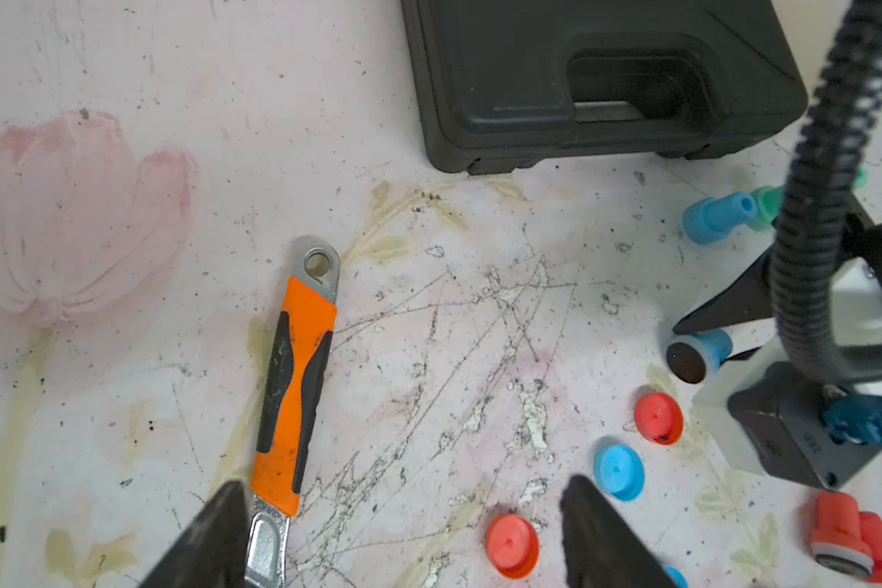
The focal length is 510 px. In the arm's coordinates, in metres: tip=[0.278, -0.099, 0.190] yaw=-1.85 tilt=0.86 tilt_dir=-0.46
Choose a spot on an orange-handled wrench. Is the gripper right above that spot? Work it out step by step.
Orange-handled wrench: at (295, 399)
Where the gripper would land: (335, 460)
Gap right in the image ≈ -0.021 m
Gap up in the image ≈ 0.026 m
Image right, in the arm's axes = (cos(yaw), sin(yaw)) = (cos(-1.85), sin(-1.85)) = (-0.276, -0.961)
Image up, in the arm's axes = (-sin(yaw), cos(yaw)) = (0.961, -0.276)
Move = gap right * image right + gap up * image up = -0.021 * (-0.276, -0.961) + 0.026 * (0.961, -0.276) = (0.031, 0.013) m
Goal = tip + move = (0.278, -0.099) + (0.031, 0.013) = (0.309, -0.086) m
Length of the move = sqrt(0.031^2 + 0.013^2) = 0.034 m
Lined up (within 0.02 m)? 0.034 >= 0.02, so no
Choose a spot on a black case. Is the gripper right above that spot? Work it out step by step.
Black case: at (572, 4)
Where the gripper would land: (335, 460)
Gap right in the image ≈ 0.116 m
Gap up in the image ≈ 0.222 m
Image right, in the arm's axes = (cos(yaw), sin(yaw)) = (cos(-1.85), sin(-1.85)) = (-0.276, -0.961)
Image up, in the arm's axes = (-sin(yaw), cos(yaw)) = (0.961, -0.276)
Move = gap right * image right + gap up * image up = 0.116 * (-0.276, -0.961) + 0.222 * (0.961, -0.276) = (0.181, -0.173) m
Goal = tip + move = (0.278, -0.099) + (0.181, -0.173) = (0.459, -0.272) m
Length of the move = sqrt(0.181^2 + (-0.173)^2) = 0.250 m
Lined up (within 0.02 m)? 0.250 >= 0.02, so no
